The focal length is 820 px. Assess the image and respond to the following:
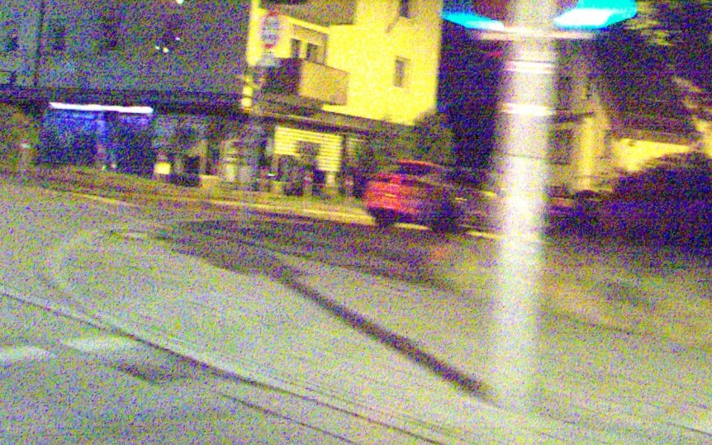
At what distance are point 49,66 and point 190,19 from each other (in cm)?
763

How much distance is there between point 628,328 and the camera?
7.79 meters

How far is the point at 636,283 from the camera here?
985 cm

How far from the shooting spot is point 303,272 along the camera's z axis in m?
9.09

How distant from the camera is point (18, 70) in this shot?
32927 millimetres

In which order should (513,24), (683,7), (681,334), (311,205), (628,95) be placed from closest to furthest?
(513,24) → (681,334) → (683,7) → (311,205) → (628,95)

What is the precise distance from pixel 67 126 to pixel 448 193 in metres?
18.7

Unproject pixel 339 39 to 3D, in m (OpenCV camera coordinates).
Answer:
(-0.56, -6.24, 28.62)

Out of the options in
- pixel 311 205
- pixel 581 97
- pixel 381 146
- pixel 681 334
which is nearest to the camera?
pixel 681 334

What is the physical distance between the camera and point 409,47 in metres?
32.1

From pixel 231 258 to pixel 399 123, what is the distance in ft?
58.9

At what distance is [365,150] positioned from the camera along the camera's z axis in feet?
88.3

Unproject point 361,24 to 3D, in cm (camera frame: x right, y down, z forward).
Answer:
(24, -697, 2953)

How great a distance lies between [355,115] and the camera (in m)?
29.8

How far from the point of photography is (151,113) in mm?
28397

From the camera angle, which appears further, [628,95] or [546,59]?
[628,95]

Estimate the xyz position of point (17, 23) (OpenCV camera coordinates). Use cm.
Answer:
(-1314, -758, 3324)

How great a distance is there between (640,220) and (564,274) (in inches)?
271

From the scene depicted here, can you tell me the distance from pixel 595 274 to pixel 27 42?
28382mm

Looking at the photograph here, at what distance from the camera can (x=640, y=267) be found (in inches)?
416

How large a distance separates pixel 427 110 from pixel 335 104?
22.7 feet

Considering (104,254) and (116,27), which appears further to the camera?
(116,27)
